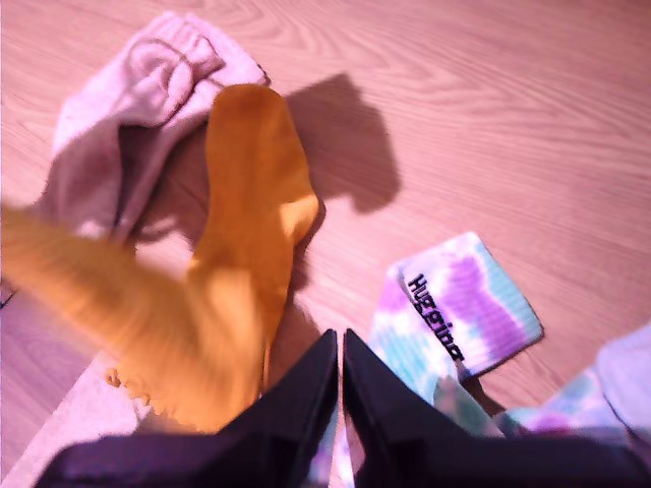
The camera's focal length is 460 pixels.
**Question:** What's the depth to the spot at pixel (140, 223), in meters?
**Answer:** Approximately 0.328 m

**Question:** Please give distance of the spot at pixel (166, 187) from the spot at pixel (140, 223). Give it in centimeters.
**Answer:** Approximately 3.2 cm

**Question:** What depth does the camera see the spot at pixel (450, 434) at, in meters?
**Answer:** Approximately 0.076 m

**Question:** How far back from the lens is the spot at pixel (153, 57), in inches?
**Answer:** Approximately 14.6 in

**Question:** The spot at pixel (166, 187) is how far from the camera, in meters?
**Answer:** Approximately 0.338 m

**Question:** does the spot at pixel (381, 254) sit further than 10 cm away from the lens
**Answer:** Yes

